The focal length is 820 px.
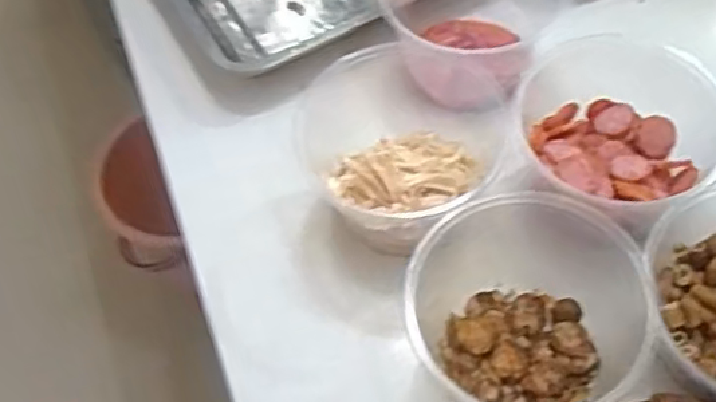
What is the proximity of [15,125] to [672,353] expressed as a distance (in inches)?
65.17

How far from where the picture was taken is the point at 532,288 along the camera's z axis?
66.6 centimetres

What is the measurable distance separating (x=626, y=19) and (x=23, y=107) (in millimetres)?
1445

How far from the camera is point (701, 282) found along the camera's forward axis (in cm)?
59.5

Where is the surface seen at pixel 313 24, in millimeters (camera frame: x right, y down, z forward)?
(-47, -185, 854)

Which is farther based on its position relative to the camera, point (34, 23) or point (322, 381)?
point (34, 23)

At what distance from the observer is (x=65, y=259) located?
180.8 cm

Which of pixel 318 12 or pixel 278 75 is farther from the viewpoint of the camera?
pixel 318 12

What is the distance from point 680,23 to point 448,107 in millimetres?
293

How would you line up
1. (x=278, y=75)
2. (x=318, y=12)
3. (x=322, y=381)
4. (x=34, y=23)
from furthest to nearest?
(x=34, y=23)
(x=318, y=12)
(x=278, y=75)
(x=322, y=381)

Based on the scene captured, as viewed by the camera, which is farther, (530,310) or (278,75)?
(278,75)

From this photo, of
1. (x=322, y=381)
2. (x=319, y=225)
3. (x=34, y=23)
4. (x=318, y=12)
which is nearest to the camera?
(x=322, y=381)

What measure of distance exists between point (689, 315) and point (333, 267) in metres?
0.286

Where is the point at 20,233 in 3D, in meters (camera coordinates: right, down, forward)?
(-0.732, 0.071, 1.816)

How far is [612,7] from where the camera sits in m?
0.839

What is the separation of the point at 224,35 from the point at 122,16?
141mm

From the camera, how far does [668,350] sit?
526mm

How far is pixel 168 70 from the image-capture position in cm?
85.8

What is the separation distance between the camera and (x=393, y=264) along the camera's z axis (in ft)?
2.231

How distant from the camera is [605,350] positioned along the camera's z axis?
0.632m

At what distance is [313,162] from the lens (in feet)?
2.356

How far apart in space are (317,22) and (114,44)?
1046mm

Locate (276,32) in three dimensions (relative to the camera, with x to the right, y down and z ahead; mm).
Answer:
(-85, -177, 859)
